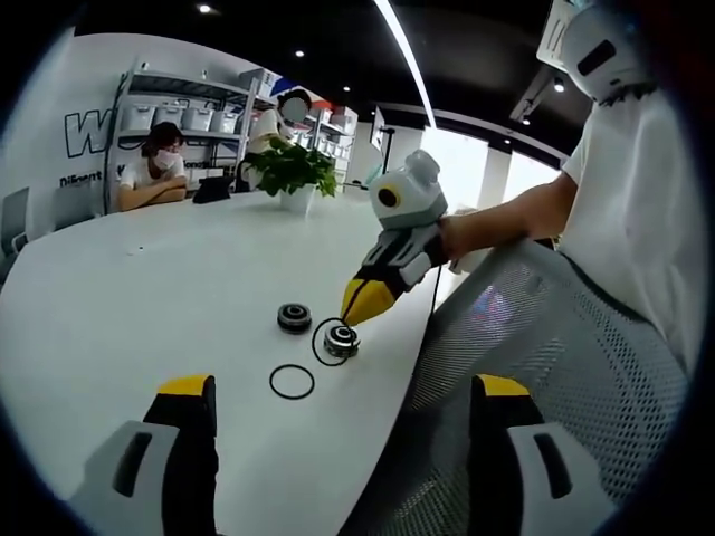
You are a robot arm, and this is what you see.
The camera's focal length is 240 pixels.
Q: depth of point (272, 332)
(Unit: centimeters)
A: 26.7
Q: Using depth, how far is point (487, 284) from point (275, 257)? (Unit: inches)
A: 15.7
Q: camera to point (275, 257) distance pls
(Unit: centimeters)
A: 47.5
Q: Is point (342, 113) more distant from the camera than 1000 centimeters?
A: no
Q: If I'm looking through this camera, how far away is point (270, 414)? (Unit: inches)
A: 6.6
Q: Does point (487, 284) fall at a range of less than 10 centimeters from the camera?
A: no
